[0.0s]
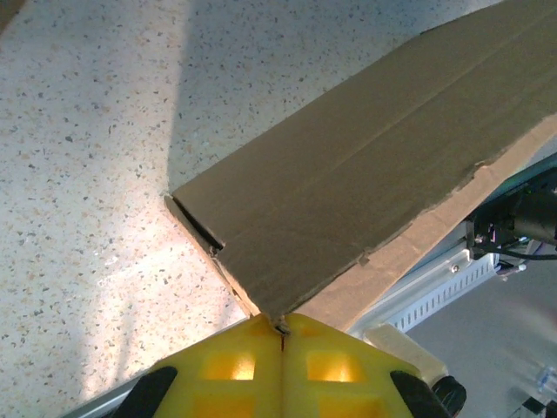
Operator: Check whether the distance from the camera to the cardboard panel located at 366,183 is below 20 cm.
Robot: yes
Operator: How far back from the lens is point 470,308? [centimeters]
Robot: 49 cm
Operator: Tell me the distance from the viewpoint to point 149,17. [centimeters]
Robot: 22 cm
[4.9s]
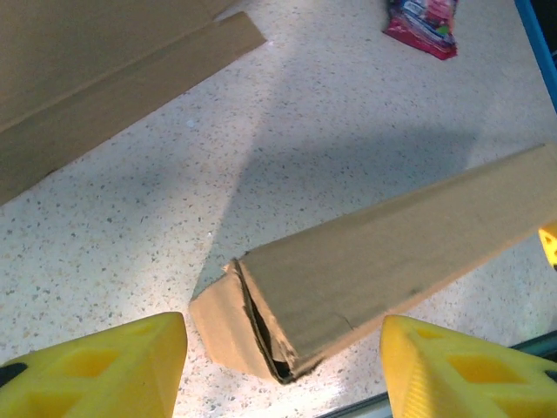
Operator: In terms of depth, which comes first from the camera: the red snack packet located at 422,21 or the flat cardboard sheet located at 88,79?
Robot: the flat cardboard sheet
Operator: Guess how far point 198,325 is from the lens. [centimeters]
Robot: 27 cm
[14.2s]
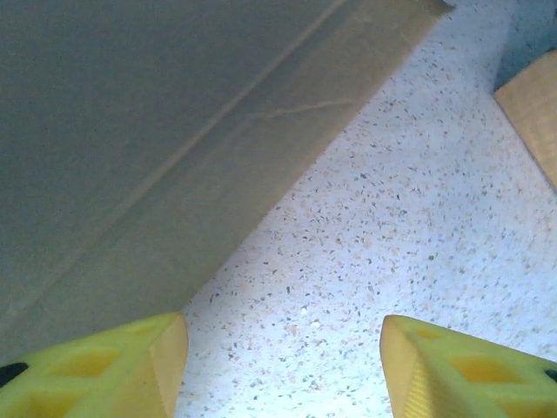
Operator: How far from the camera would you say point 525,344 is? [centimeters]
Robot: 23 cm
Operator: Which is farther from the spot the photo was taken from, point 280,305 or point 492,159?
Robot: point 492,159
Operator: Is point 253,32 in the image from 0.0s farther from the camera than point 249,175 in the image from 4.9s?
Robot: no
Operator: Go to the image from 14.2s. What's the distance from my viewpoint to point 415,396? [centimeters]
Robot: 7 cm
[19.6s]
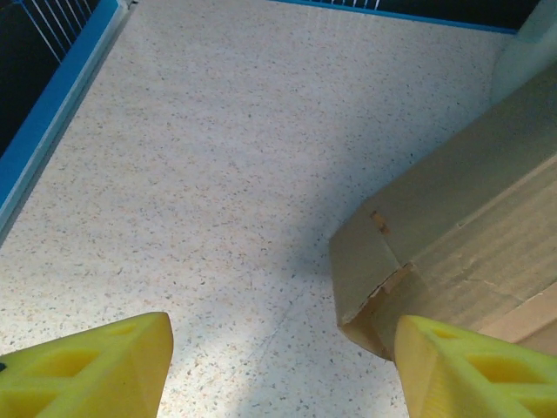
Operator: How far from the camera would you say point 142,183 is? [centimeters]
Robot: 39 cm
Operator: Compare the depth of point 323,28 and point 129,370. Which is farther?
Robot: point 323,28
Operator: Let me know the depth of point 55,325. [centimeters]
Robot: 32 cm
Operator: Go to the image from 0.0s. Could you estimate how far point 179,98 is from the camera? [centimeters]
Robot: 24 cm
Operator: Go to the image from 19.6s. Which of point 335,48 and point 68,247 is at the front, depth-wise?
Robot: point 68,247
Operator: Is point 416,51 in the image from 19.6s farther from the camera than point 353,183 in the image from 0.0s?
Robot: yes
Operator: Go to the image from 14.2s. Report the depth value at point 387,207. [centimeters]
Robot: 24 cm
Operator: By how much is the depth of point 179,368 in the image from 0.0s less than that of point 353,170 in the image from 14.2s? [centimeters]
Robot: 18 cm
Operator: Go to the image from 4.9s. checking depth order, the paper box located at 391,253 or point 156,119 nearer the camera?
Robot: the paper box located at 391,253
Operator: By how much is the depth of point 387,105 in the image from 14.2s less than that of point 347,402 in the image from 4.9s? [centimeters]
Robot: 5 cm
